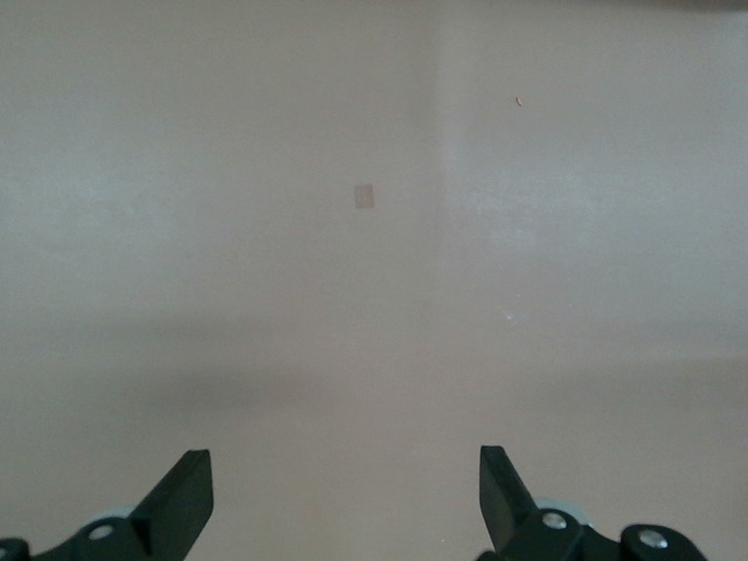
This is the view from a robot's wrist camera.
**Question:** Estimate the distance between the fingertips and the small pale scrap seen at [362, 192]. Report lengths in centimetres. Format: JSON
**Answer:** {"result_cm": 44.5}

